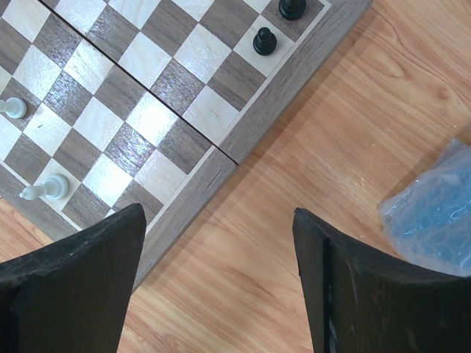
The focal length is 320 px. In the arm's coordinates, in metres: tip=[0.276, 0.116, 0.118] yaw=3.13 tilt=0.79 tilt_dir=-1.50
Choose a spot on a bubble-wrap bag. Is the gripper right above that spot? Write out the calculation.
Bubble-wrap bag: at (466, 207)
Going straight down, the gripper lands at: (236, 185)
Offset right in the image ≈ 0.141 m
Offset up in the image ≈ -0.005 m
Image right, in the arm's axes = (cos(yaw), sin(yaw)) = (cos(3.13), sin(3.13)) = (-1.000, 0.012)
Image up, in the arm's axes = (-sin(yaw), cos(yaw)) = (-0.012, -1.000)
Move = offset right * image right + offset up * image up = 0.141 * (-1.000, 0.012) + (-0.005) * (-0.012, -1.000) = (-0.141, 0.007) m
Target = tip + move = (0.276, 0.116) + (-0.141, 0.007) = (0.135, 0.123) m
Distance to move = sqrt((-0.141)^2 + 0.007^2) = 0.141 m
Lined up (within 0.02 m)? 0.141 >= 0.02, so no
